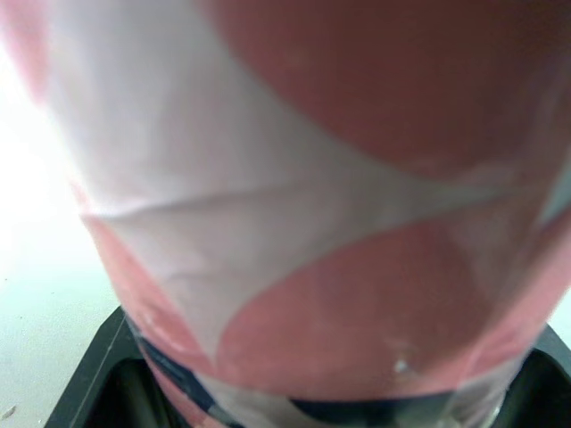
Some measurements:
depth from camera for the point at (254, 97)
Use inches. 2.6 inches
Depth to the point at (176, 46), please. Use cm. 9.4 centimetres
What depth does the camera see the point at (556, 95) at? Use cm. 6.5 centimetres
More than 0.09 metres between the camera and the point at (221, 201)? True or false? False
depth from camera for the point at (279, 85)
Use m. 0.060 metres
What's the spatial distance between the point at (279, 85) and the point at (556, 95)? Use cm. 5.2 centimetres
